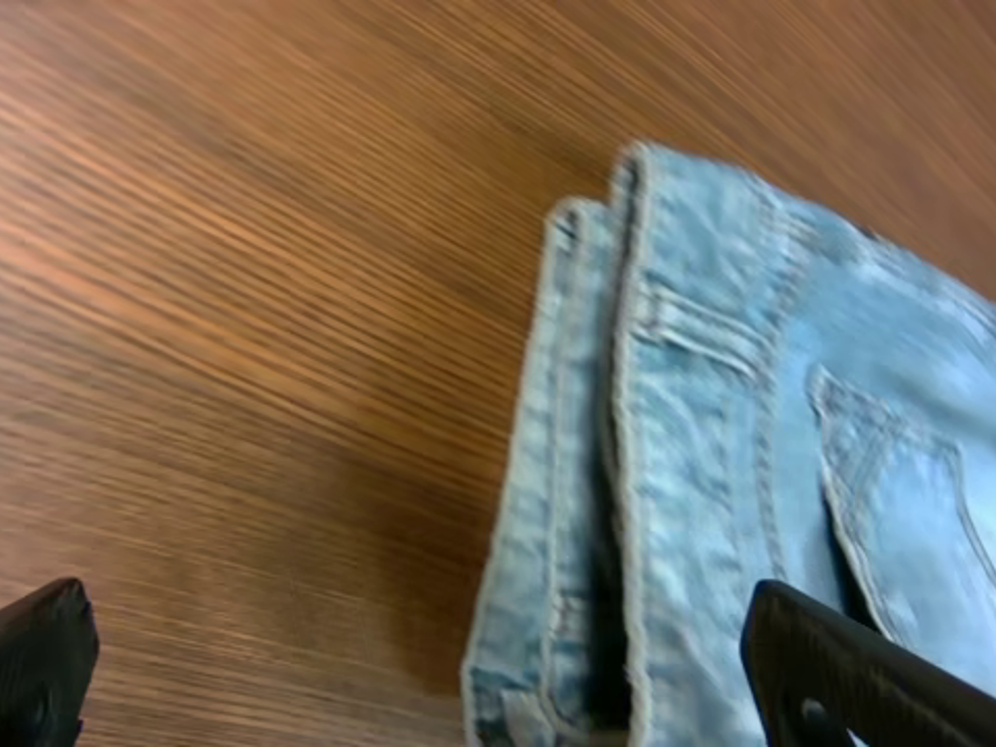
In the left-right direction, how far is the denim from the fingers (inches)? Tell me briefly.
Answer: From here, 5.1 inches to the right.
How far forward, along the gripper's axis, is the denim from the tips of the jaws (inches)? Tell me briefly.
Answer: Roughly 5.0 inches ahead of the tips.
